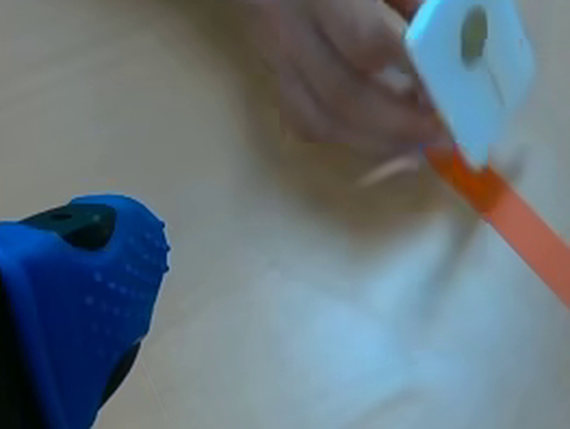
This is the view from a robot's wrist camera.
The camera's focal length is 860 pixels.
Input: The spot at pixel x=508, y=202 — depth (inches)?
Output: The spot at pixel x=508, y=202 sits about 13.8in away.
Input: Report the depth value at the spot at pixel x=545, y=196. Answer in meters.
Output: It's about 0.350m away.
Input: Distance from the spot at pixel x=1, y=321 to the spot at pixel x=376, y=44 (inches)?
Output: Best guess: 9.9in.
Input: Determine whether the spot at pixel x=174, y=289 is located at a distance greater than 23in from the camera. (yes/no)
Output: no
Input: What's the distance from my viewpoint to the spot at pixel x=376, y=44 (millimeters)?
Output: 322mm from the camera.
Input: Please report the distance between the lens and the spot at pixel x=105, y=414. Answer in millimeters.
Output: It's about 318mm away.
